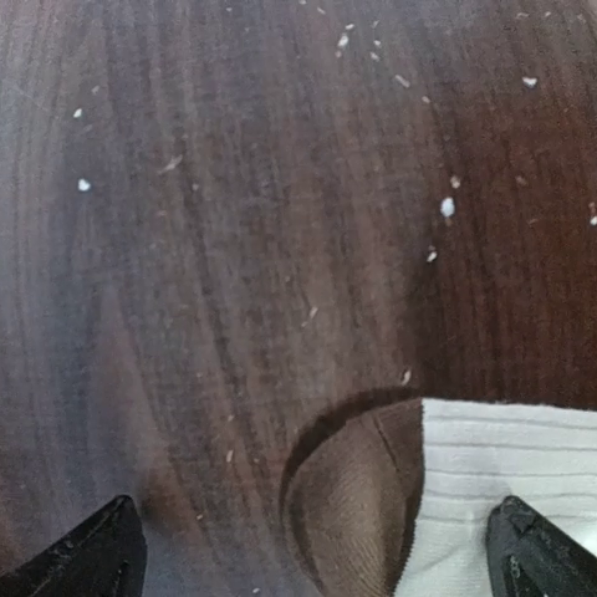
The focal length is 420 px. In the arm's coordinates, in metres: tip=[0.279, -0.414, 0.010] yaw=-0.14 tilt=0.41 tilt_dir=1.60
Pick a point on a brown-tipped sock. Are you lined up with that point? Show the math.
Brown-tipped sock: pixel (357, 499)
Where the gripper would land: (316, 523)
Offset right in the image ≈ 0.009 m
Offset up in the image ≈ 0.007 m
Image right, in the arm's axes = (cos(yaw), sin(yaw)) = (cos(-0.14), sin(-0.14)) = (0.990, -0.140)
Image up, in the arm's axes = (-sin(yaw), cos(yaw)) = (0.140, 0.990)
Move = offset right × image right + offset up × image up = 0.009 × (0.990, -0.140) + 0.007 × (0.140, 0.990) = (0.010, 0.006) m
New position = tip + move = (0.279, -0.414) + (0.010, 0.006) = (0.289, -0.408) m
Length of the move = √(0.010² + 0.006²) = 0.012 m
Lined up (within 0.02 m)? 0.012 < 0.02, so yes
